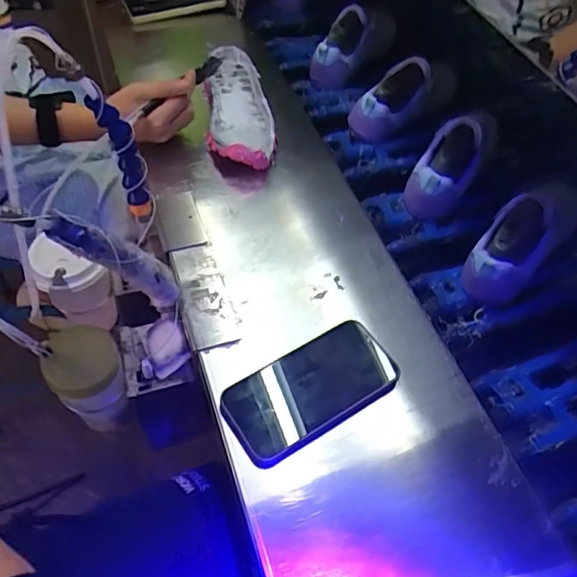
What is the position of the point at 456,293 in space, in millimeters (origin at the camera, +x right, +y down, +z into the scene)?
(203, 6, 651)

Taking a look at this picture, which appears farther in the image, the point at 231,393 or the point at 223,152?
the point at 223,152

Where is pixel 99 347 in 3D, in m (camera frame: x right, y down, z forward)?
(-0.199, 0.062, 0.567)

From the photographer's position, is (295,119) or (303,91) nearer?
(295,119)

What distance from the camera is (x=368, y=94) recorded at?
76.3cm

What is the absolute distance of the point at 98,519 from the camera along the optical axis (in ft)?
1.876

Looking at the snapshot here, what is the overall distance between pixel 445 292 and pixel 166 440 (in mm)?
410

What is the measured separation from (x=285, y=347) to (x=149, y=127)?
0.343m

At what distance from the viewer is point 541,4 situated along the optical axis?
1.038m

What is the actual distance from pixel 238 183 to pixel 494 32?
707 mm

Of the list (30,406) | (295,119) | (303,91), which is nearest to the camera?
(295,119)

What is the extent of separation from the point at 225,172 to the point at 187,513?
40.3cm

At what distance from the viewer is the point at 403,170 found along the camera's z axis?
807 mm

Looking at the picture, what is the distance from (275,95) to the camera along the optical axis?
82.4 centimetres

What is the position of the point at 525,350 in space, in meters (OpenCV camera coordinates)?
(0.270, 0.071, 0.615)

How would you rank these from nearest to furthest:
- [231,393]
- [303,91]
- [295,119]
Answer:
1. [231,393]
2. [295,119]
3. [303,91]

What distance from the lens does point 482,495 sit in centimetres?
47.0

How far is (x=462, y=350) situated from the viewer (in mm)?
615

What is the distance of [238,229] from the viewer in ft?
2.085

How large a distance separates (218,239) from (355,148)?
293 mm

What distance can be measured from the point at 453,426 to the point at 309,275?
217 mm

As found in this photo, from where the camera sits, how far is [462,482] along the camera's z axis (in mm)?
477

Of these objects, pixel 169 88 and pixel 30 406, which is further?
pixel 30 406
